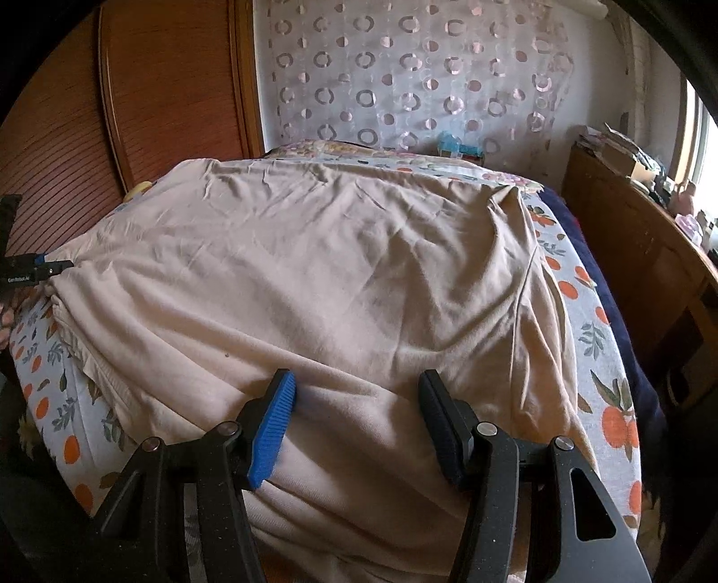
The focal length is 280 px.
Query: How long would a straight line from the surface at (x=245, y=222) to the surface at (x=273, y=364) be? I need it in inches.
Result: 6.0 inches.
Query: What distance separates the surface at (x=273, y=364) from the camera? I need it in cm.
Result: 12.3 centimeters.
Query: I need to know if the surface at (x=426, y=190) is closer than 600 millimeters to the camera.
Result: Yes.
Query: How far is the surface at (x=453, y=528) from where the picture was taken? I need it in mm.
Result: 72 millimeters.
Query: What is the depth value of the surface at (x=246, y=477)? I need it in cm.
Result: 6.1 centimeters.
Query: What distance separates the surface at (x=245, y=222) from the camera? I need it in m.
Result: 0.224 meters.
